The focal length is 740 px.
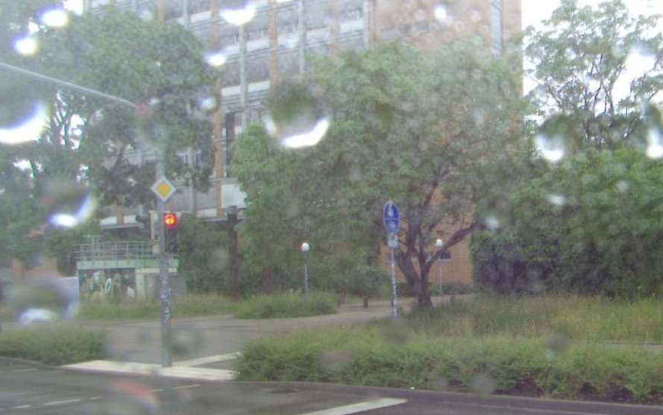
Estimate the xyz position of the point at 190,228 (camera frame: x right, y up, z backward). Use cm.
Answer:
(-881, -142, -5023)

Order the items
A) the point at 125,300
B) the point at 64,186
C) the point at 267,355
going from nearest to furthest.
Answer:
the point at 267,355 → the point at 125,300 → the point at 64,186

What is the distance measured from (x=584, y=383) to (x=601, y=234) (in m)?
12.1

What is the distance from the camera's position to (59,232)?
51.0 m

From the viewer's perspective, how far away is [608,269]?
81.1 feet

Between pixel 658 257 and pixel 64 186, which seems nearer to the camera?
pixel 658 257

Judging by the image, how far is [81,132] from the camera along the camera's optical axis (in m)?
47.5

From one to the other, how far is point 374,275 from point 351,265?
172 centimetres

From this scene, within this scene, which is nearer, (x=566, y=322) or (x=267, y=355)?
(x=267, y=355)

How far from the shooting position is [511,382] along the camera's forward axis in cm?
989

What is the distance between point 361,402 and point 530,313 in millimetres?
9158

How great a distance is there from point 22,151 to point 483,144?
30.7 meters

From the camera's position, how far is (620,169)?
2111 cm

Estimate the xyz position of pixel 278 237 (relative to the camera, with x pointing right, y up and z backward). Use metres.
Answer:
(-1.38, -0.81, -20.68)

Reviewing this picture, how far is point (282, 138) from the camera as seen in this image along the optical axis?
20179 mm

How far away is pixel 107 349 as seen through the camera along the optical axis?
19.0 meters

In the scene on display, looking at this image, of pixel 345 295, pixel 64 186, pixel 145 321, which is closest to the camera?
pixel 145 321

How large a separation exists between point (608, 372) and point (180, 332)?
17604 mm

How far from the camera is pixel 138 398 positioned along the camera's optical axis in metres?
11.6

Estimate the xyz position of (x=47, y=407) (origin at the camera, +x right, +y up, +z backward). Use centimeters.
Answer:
(-386, -268, -1085)

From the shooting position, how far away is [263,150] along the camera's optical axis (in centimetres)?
1980

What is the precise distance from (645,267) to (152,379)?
48.5 feet

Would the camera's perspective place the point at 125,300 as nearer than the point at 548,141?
No
